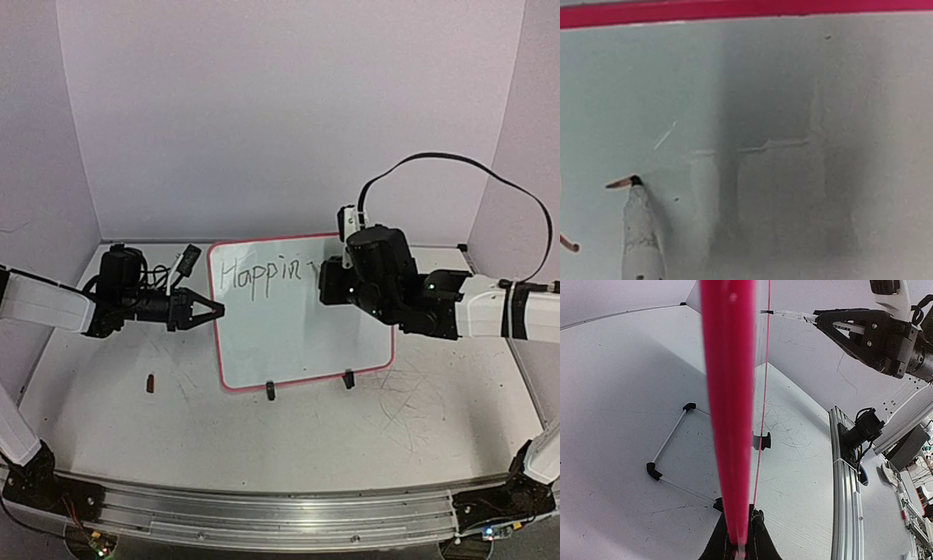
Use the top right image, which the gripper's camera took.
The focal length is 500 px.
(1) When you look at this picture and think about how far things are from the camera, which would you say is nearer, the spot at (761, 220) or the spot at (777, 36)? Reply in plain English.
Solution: The spot at (777, 36) sits closer.
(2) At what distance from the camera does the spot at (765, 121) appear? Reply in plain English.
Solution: It's roughly 139 mm from the lens.
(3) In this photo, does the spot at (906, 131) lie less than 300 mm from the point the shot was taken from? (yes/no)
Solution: yes
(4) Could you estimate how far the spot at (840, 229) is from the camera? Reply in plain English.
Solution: That's 155 mm.
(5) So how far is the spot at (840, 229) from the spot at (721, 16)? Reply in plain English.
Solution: ~76 mm
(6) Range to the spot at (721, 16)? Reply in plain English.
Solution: The spot at (721, 16) sits about 126 mm away.
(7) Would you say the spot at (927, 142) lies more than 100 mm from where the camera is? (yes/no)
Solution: yes
